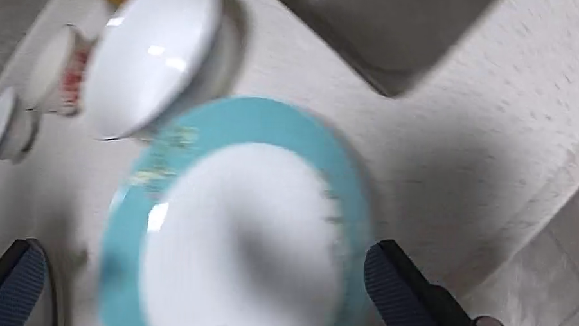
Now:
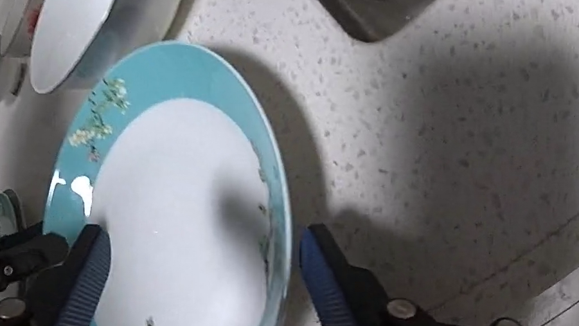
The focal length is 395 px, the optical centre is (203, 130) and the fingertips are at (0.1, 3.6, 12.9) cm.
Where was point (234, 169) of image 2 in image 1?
[300, 197]
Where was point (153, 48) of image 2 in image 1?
[222, 102]
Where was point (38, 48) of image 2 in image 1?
[95, 101]
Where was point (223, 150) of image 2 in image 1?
[289, 183]
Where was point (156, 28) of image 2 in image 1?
[210, 89]
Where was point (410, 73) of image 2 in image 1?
[426, 125]
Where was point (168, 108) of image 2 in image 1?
[236, 152]
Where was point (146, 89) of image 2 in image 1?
[213, 136]
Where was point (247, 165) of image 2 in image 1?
[312, 193]
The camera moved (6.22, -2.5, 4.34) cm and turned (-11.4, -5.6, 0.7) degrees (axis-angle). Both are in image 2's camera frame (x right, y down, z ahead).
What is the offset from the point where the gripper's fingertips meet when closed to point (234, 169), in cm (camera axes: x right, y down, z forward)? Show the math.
Match in image 1: (300, 197)
Lens distortion: small
Corrected for the turn = (300, 197) rotated by (11.4, 5.6, -0.7) degrees = (341, 117)
Shift in x = 341 - 234 = 107 px
Pixels from centre = 341 - 203 = 138 px
Depth = (focal length × move right - pixels from centre × move ahead) / shift = (395 × 6.22 - 138 × 4.34) / 107 = (2456.9 - 598.92) / 107 = 1857.98 / 107 = 17.4 cm
Right of the camera = (x - centre x) × depth / focal length = (234 - 203) × 17.4 / 395 = 1.4 cm
Down from the camera = (y - centre y) × depth / focal length = (169 - 130) × 17.4 / 395 = 1.7 cm
Offset = (right, down, depth) - fingertips = (1.4, 1.7, 17.4) - (0.1, 3.6, 12.9) = (1.3, -1.9, 4.5) cm
Between the fingers? no
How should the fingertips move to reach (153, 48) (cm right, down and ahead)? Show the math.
Match in image 1: (222, 102)
Lens distortion: small
Corrected for the turn = (222, 102) rotated by (11.4, 5.6, -0.7) degrees = (262, 20)
Shift in x = 262 - 153 = 109 px
Pixels from centre = 262 - 203 = 59 px
Depth = (focal length × move right - pixels from centre × move ahead) / shift = (395 × 6.22 - 59 × 4.34) / 109 = (2456.9 - 256.06) / 109 = 2200.84 / 109 = 20.2 cm
Right of the camera = (x - centre x) × depth / focal length = (153 - 203) × 20.2 / 395 = -2.6 cm
Down from the camera = (y - centre y) × depth / focal length = (48 - 130) × 20.2 / 395 = -4.2 cm
Offset = (right, down, depth) - fingertips = (-2.6, -4.2, 20.2) - (0.1, 3.6, 12.9) = (-2.7, -7.8, 7.3) cm
Between the fingers? no
